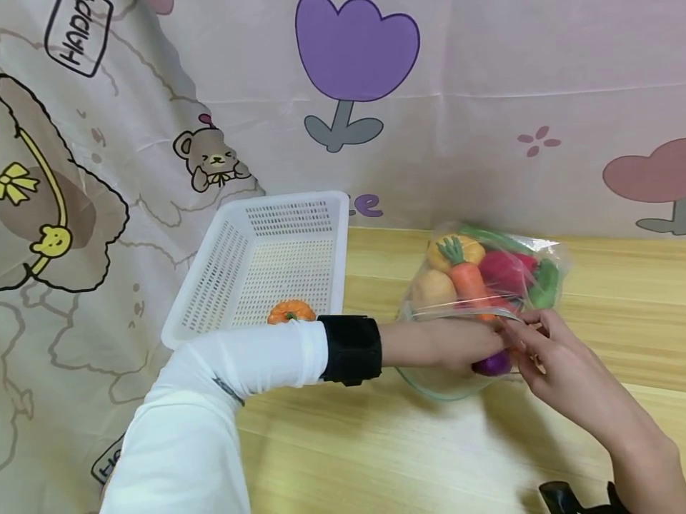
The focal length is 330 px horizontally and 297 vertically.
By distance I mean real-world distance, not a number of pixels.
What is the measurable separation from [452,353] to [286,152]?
1.404 ft

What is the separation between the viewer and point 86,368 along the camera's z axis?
16.52 inches

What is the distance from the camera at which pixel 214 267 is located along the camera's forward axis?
59.0cm

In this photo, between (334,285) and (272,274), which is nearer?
(334,285)

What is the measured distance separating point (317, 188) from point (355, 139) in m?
0.152

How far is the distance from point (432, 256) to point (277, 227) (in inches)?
12.76

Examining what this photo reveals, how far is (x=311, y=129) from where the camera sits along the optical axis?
49.3 centimetres

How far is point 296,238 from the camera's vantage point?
27.04 inches

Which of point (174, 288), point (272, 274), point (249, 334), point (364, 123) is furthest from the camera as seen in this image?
point (272, 274)

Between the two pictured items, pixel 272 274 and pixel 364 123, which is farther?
pixel 272 274

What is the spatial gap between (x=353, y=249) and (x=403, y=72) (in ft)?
1.184

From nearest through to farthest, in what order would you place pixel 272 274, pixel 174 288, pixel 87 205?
1. pixel 87 205
2. pixel 174 288
3. pixel 272 274

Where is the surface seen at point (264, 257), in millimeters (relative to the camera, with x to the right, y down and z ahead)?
(-164, 0, 675)

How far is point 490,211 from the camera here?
0.557 meters

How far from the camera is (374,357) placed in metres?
0.298

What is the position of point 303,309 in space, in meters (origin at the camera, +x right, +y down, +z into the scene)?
(-0.063, 0.093, 0.515)

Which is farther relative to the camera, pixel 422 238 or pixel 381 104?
pixel 422 238

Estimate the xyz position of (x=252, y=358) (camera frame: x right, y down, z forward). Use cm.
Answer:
(-7.6, 9.5, 27.1)

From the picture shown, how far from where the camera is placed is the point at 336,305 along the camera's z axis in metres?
0.462

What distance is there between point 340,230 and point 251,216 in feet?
0.760

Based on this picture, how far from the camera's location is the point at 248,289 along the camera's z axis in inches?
24.67

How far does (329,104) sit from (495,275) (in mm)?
344

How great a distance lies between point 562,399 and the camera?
0.931ft
